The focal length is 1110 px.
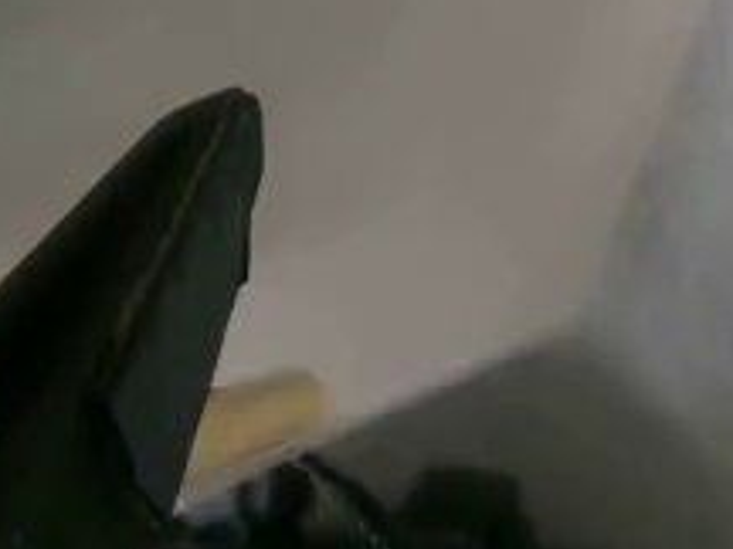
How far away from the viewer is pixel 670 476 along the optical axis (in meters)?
0.71

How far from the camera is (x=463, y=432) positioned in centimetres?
76.2

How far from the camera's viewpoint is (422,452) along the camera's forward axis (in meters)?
0.77

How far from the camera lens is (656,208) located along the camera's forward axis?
0.71 metres
